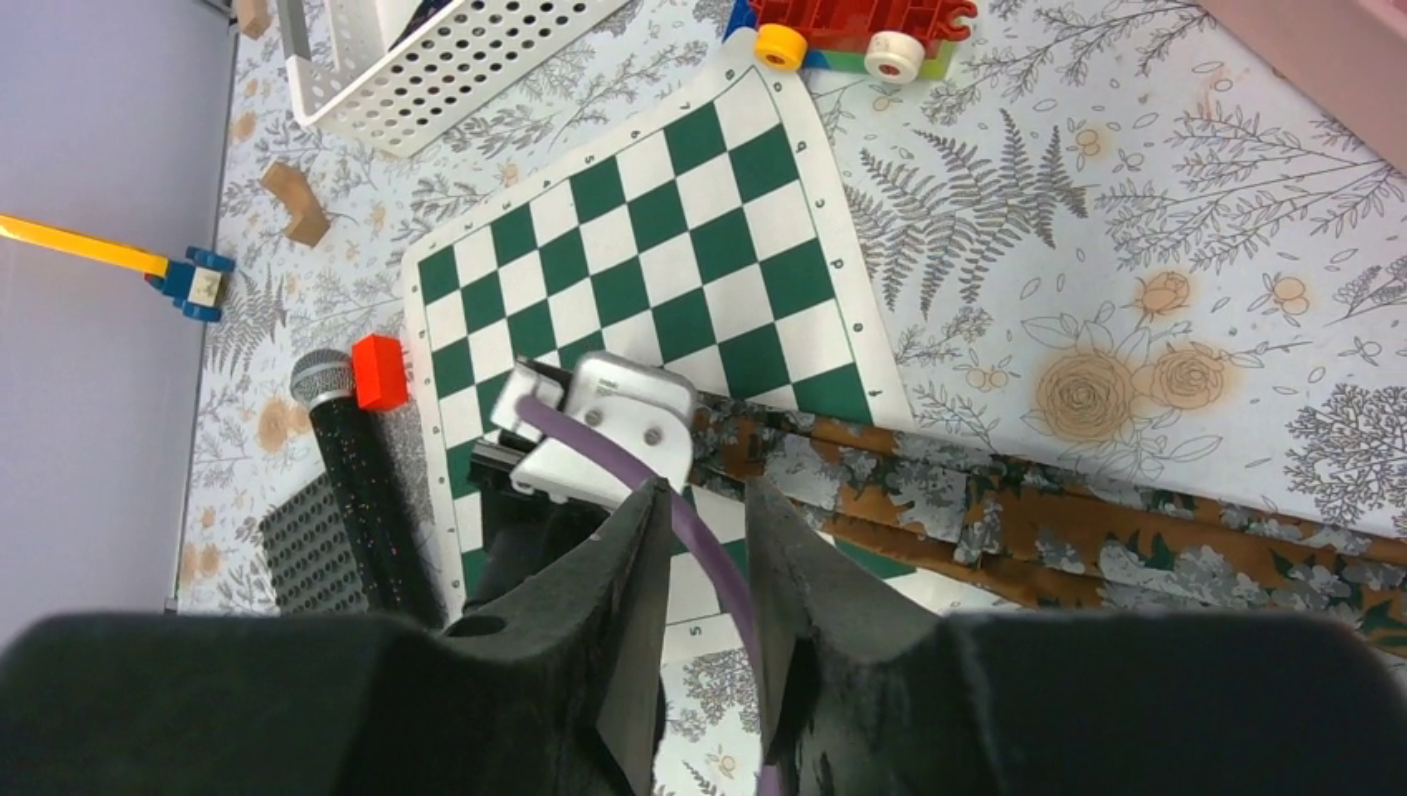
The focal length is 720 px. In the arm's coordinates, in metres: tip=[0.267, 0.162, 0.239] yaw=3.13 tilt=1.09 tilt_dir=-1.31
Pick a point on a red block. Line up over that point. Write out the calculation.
Red block: at (379, 365)
Spot straight below the gripper: (924, 504)
Gap right in the picture ≈ -0.380 m
Gap up in the picture ≈ 0.105 m
Picture right, in the arm's axes = (cos(yaw), sin(yaw)) = (cos(3.13), sin(3.13)) = (-1.000, 0.012)
Picture up, in the arm's axes = (-sin(yaw), cos(yaw)) = (-0.012, -1.000)
Move = gap right × picture right + gap up × picture up = -0.380 × (-1.000, 0.012) + 0.105 × (-0.012, -1.000) = (0.379, -0.110) m
Target = tip + move = (0.267, 0.162) + (0.379, -0.110) = (0.646, 0.052) m
Distance to move = √(0.379² + (-0.110)²) = 0.395 m
Lined up to begin with (within 0.02 m)? 0.395 ≥ 0.02, so no
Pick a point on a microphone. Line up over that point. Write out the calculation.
Microphone: at (397, 589)
Spot straight below the gripper: (924, 504)
Gap right in the picture ≈ -0.341 m
Gap up in the picture ≈ -0.052 m
Picture right, in the arm's axes = (cos(yaw), sin(yaw)) = (cos(3.13), sin(3.13)) = (-1.000, 0.012)
Picture up, in the arm's axes = (-sin(yaw), cos(yaw)) = (-0.012, -1.000)
Move = gap right × picture right + gap up × picture up = -0.341 × (-1.000, 0.012) + (-0.052) × (-0.012, -1.000) = (0.342, 0.048) m
Target = tip + move = (0.267, 0.162) + (0.342, 0.048) = (0.609, 0.210) m
Distance to move = √(0.342² + 0.048²) = 0.345 m
Lined up to begin with (within 0.02 m)? 0.345 ≥ 0.02, so no
